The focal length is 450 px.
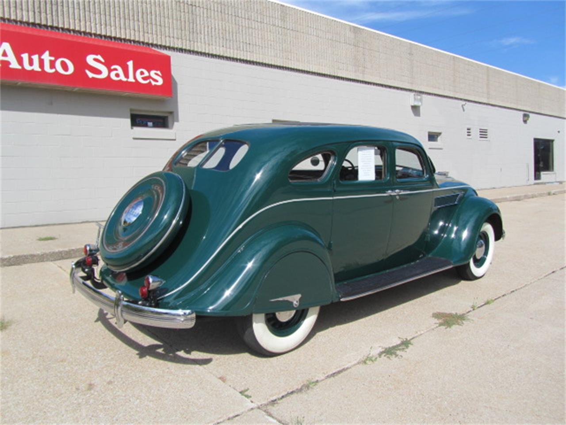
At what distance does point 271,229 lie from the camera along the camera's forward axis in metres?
3.34

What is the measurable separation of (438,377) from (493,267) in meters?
3.61

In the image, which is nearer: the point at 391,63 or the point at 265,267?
the point at 265,267

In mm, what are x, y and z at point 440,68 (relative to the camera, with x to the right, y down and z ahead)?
(5818, -5312, 16641)

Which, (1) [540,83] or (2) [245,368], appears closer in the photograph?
(2) [245,368]

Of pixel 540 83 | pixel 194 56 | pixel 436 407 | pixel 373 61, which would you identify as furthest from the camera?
pixel 540 83

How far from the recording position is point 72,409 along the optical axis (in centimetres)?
268

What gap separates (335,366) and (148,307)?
54.7 inches

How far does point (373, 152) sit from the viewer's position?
167 inches

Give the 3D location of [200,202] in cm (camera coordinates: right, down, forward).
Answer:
(-63, -7, 344)

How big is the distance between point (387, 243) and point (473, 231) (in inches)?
51.1

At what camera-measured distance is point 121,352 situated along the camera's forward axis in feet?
11.4

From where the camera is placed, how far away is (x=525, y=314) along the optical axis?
436cm

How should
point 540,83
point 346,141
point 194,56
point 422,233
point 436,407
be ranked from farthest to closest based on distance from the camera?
point 540,83
point 194,56
point 422,233
point 346,141
point 436,407

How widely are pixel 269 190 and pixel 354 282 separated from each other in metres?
1.23

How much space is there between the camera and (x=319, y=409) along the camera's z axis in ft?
8.89

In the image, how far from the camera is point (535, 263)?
253 inches

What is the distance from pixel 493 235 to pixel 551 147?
22804mm

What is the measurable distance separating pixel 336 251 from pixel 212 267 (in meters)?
1.19

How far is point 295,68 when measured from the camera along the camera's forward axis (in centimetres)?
1175

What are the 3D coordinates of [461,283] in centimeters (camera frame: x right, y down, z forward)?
(213, 85, 537)

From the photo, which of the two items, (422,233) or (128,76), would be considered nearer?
(422,233)

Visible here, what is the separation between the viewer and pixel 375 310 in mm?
4418
